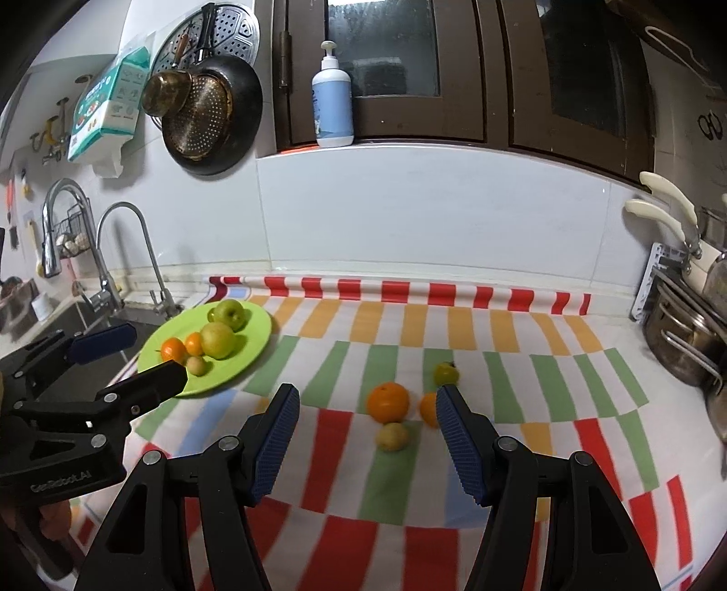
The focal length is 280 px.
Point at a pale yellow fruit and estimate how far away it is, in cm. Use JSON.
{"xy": [392, 437], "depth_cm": 22.3}
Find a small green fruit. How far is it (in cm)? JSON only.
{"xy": [445, 374], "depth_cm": 28.6}
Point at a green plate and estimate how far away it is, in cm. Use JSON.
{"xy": [255, 332], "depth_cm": 37.8}
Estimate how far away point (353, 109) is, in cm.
38.1
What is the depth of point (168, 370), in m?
0.110
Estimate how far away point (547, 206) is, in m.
0.346
